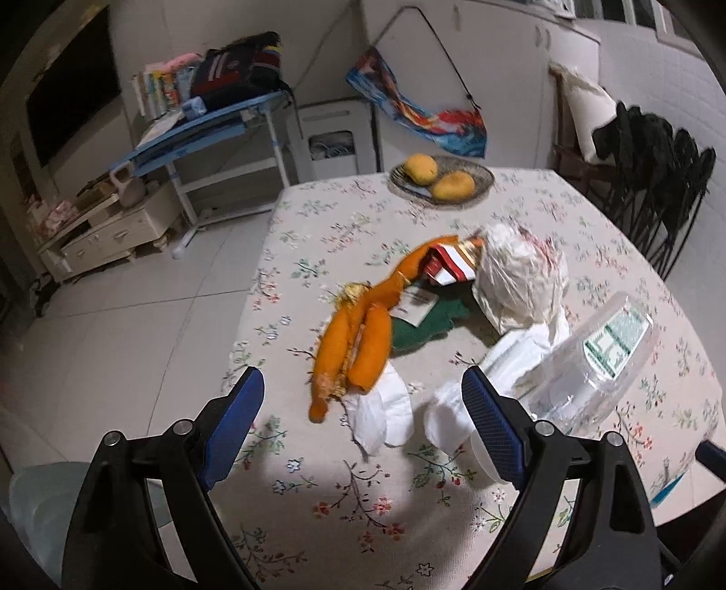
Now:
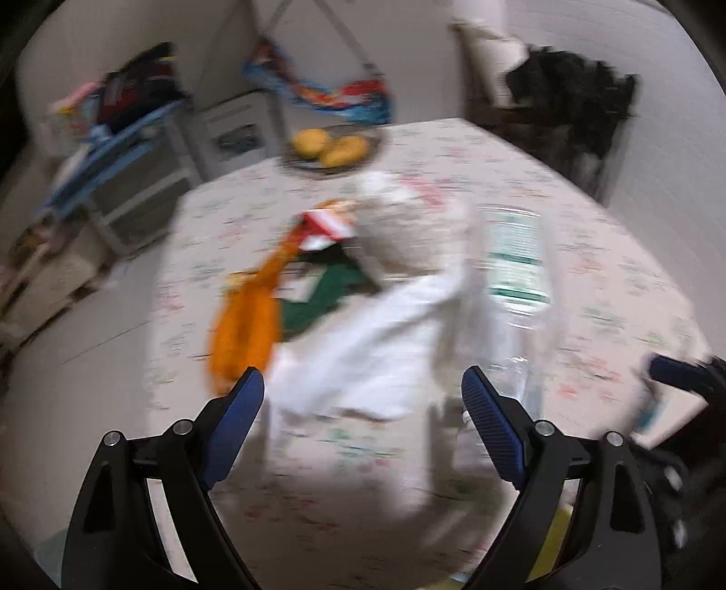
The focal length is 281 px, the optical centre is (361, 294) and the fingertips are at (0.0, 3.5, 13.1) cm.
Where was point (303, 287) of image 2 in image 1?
[415, 311]
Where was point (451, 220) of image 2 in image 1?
[557, 279]
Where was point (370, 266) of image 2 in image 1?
[486, 308]
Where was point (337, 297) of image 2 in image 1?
[446, 327]
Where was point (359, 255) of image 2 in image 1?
[478, 296]
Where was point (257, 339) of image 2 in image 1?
[369, 350]
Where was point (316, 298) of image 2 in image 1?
[425, 324]
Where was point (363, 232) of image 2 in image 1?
[483, 276]
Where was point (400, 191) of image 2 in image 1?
[523, 247]
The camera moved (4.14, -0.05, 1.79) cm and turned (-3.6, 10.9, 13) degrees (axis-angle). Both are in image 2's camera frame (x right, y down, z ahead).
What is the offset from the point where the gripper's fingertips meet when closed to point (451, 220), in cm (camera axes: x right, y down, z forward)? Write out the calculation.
Same point in image 1: (557, 279)
Lens distortion: too large to triangulate
Depth ~ 16.7 cm
Right of the camera ~ 5.7 cm
Down from the camera ~ -4.7 cm
Offset = (right, down, depth) - fingertips = (5.7, -4.7, 16.7) - (0.0, 3.5, 13.1) = (5.7, -8.2, 3.6) cm
Between the fingers? no
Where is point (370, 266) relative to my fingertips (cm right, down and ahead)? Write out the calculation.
Same point in image 1: (486, 308)
Lens distortion: too large to triangulate
Depth ~ 18.5 cm
Right of the camera = (x - centre x) * depth / focal length = (370 - 361) * 18.5 / 281 = 0.6 cm
Down from the camera = (y - centre y) * depth / focal length = (266 - 294) * 18.5 / 281 = -1.8 cm
Offset = (right, down, depth) - fingertips = (0.6, -1.8, 18.5) - (0.0, 3.5, 13.1) = (0.6, -5.3, 5.4) cm
Between the fingers? no
